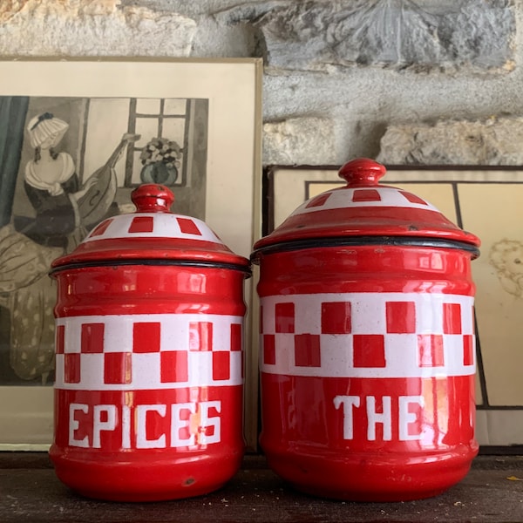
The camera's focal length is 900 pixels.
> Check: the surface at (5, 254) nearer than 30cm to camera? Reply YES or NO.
NO
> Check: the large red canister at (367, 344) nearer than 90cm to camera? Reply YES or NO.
YES
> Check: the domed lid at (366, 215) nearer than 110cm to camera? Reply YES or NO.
YES
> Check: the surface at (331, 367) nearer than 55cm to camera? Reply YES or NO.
YES
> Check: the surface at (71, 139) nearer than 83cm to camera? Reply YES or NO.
YES
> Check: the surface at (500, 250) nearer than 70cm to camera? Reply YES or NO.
YES
